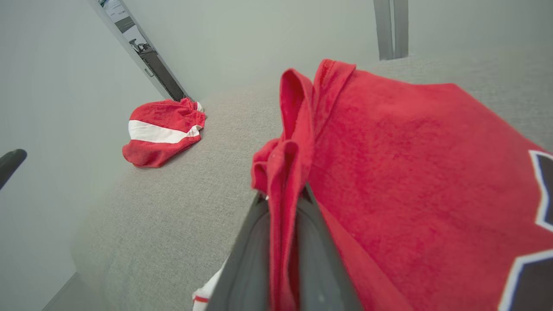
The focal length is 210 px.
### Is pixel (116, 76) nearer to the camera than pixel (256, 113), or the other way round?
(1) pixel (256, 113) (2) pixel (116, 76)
1

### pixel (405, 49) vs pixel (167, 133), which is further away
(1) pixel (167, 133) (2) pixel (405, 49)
2

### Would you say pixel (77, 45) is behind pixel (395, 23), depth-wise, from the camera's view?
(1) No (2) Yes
2

